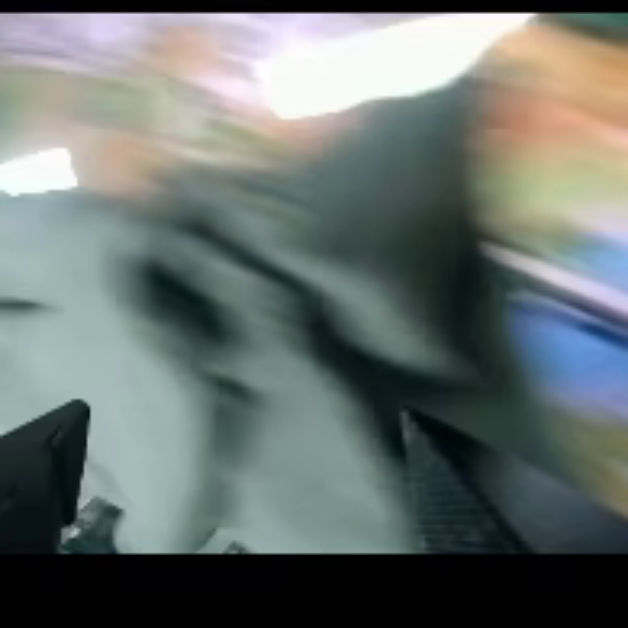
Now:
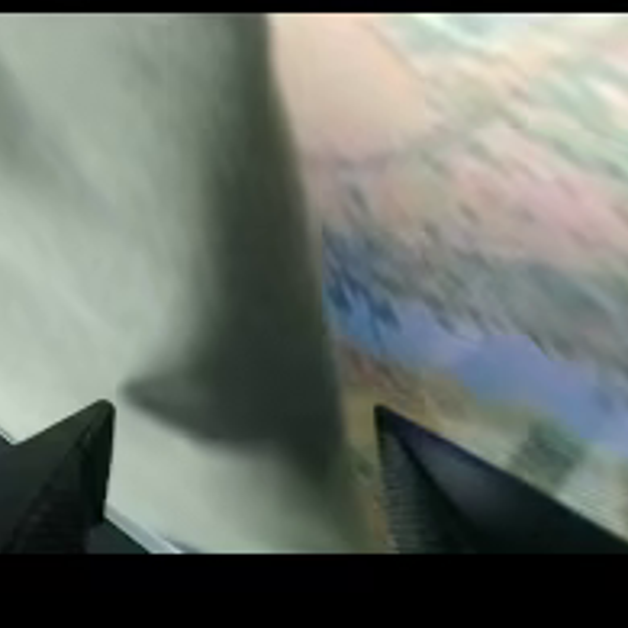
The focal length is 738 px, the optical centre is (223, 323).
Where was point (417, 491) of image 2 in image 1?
on the gripper
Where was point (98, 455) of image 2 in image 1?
on the gripper
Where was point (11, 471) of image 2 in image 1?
on the gripper
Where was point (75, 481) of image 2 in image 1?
on the gripper
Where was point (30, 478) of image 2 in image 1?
on the gripper
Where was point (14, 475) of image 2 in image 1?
on the gripper
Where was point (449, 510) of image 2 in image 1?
on the gripper
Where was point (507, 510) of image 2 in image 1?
on the gripper
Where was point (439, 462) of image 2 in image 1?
on the gripper
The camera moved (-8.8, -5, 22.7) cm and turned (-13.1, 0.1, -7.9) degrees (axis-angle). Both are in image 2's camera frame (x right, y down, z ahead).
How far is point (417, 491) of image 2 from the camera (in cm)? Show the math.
Same point in image 1: it moves with the camera, so can't triangulate
Estimated depth ≈ 13.9 cm
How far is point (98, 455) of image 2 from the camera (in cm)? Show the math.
Same point in image 1: it moves with the camera, so can't triangulate
Estimated depth ≈ 15.0 cm
